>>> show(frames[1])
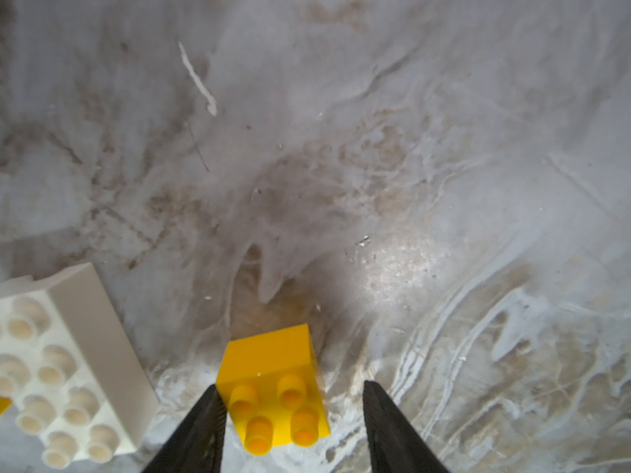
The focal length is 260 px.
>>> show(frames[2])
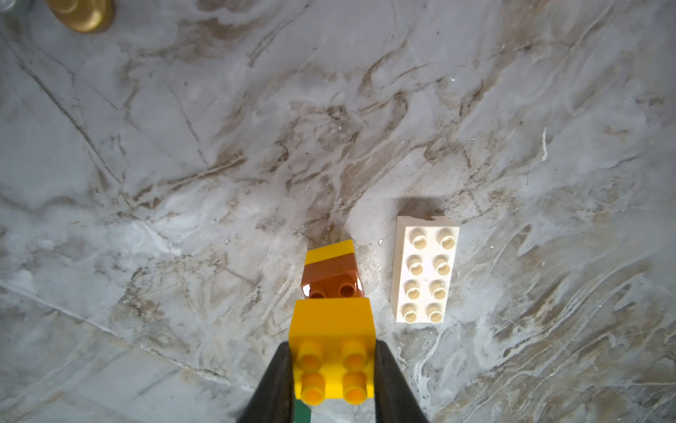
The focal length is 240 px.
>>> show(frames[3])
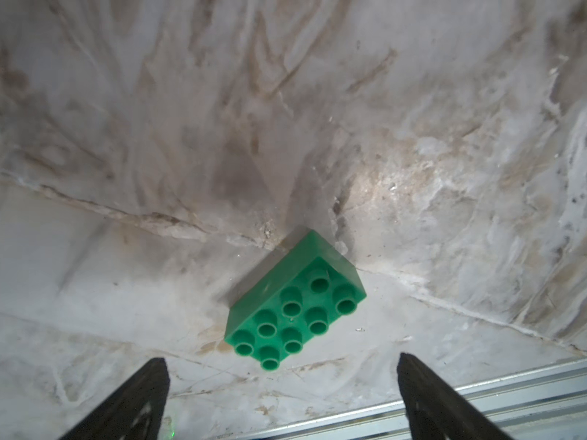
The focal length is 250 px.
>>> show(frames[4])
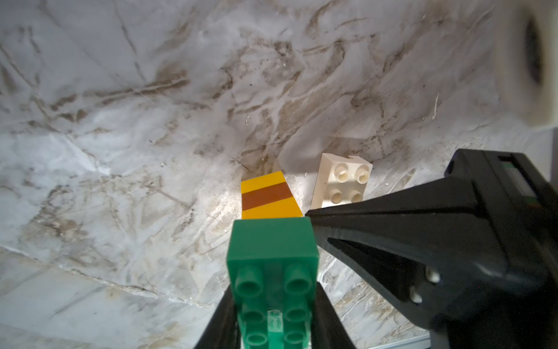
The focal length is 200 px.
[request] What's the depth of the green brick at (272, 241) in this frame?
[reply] Roughly 7.1 centimeters from the viewpoint.
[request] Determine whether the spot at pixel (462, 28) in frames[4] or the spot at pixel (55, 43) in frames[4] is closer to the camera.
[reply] The spot at pixel (55, 43) in frames[4] is closer.
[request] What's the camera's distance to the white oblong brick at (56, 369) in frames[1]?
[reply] 7.4 centimeters or so.
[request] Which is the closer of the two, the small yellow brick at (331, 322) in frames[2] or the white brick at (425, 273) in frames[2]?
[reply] The small yellow brick, it seems.
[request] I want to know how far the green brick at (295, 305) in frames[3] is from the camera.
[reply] 10.9 centimeters.
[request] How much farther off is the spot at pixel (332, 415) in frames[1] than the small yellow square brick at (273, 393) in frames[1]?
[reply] Close to 3.0 centimeters.
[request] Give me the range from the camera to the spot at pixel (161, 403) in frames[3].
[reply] Close to 8.5 centimeters.
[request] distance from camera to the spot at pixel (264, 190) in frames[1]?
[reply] Somewhere near 8.5 centimeters.
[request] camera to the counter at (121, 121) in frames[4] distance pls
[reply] It's 12.2 centimeters away.
